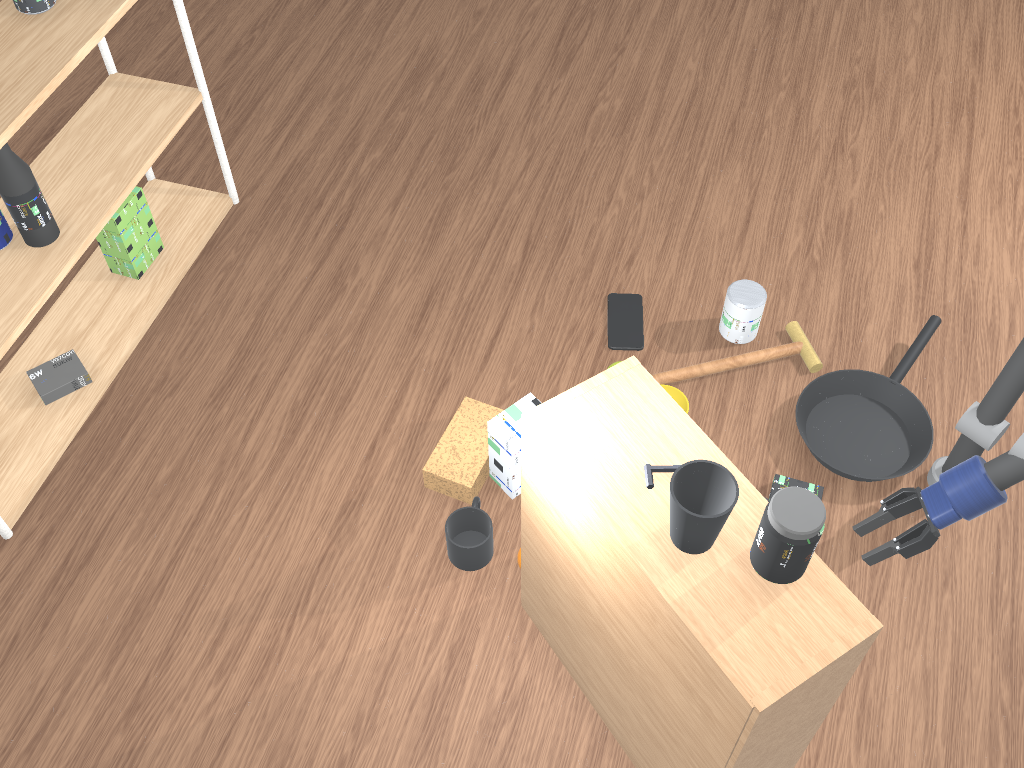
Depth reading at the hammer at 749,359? 6.5 ft
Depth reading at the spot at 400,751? 5.1 ft
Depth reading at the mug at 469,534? 5.8 ft
